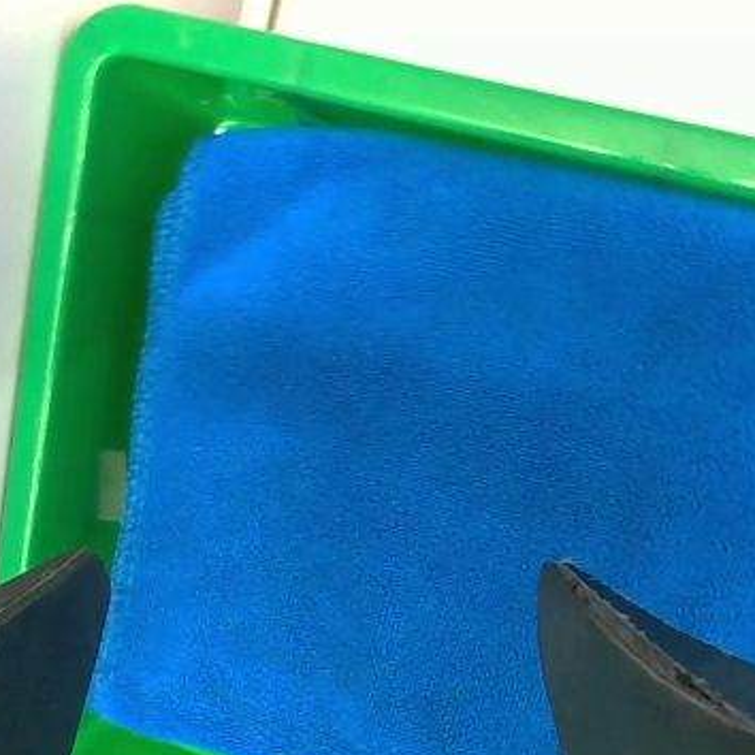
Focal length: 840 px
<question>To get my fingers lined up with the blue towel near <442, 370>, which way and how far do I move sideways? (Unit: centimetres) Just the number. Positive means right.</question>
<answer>2.8</answer>
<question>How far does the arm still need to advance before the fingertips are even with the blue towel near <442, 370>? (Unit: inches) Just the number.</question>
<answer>2.8</answer>
